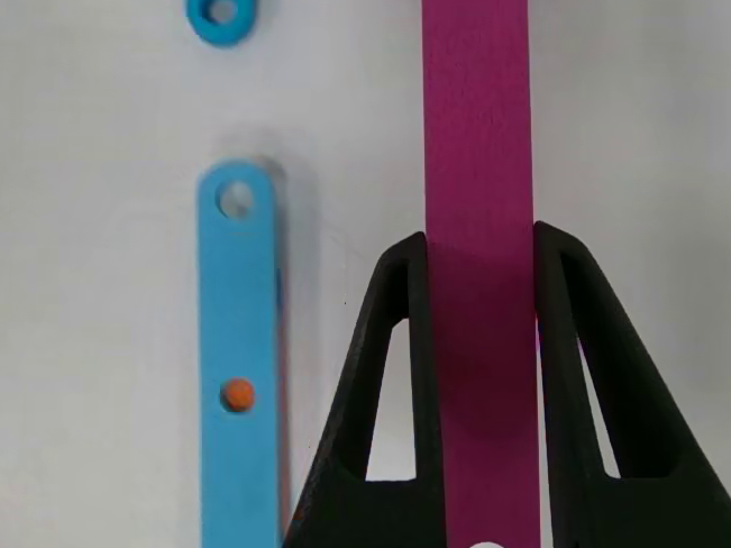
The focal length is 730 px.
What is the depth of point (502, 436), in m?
0.135
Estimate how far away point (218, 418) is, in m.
0.186
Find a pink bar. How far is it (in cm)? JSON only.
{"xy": [477, 98], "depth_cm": 13.5}
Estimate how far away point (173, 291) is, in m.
0.199
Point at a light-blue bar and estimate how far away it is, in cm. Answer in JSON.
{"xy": [238, 395], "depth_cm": 18.9}
